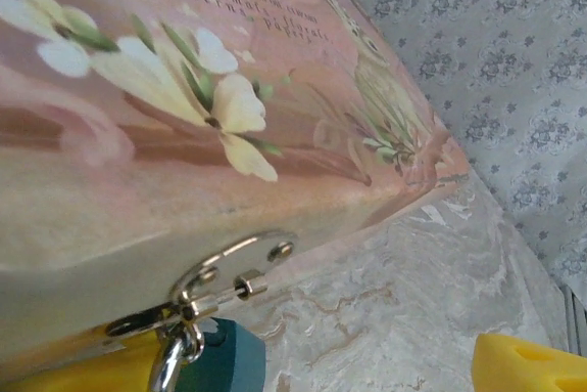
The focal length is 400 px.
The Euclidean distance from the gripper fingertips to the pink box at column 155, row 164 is 7 centimeters.
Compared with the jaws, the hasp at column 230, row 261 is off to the left.
